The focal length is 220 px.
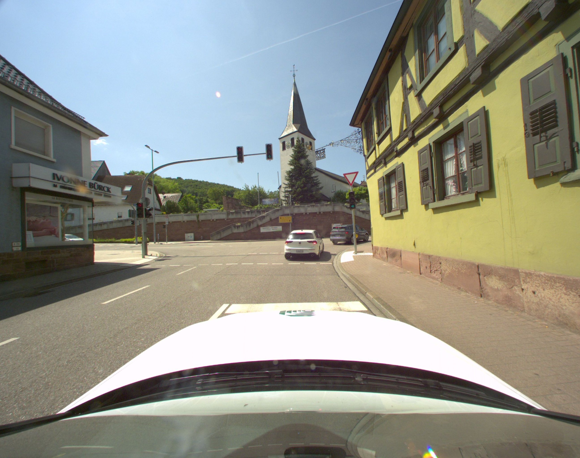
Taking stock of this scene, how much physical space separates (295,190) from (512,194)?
37758 mm

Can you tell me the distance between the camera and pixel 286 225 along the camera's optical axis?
35006 millimetres

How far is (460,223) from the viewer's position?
4352 millimetres

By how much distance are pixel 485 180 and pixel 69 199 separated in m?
14.1

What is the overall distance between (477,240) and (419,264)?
6.88ft

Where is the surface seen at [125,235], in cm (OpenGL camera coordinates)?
(-2889, -138, -3729)

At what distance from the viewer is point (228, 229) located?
116ft

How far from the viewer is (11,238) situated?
732 cm

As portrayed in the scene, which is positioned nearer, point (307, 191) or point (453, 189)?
point (453, 189)

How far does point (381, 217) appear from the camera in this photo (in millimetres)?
8449

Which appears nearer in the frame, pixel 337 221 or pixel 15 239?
pixel 15 239

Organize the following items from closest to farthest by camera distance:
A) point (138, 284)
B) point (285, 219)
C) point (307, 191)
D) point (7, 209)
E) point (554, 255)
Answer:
1. point (554, 255)
2. point (138, 284)
3. point (7, 209)
4. point (285, 219)
5. point (307, 191)

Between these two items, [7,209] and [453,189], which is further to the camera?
[7,209]

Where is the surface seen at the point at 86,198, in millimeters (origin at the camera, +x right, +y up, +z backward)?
(-9460, 1339, -9885)

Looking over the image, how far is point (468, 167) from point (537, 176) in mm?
1143

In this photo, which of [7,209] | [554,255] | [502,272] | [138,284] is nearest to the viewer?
[554,255]

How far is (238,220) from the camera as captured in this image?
1501 inches

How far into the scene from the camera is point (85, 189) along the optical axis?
31.1ft

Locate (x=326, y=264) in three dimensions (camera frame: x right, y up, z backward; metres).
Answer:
(1.37, -1.52, -9.14)

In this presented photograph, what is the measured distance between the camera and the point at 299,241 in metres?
10.3

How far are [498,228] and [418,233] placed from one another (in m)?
2.45

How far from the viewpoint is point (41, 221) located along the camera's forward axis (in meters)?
8.67

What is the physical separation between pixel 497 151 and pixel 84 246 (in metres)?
14.5
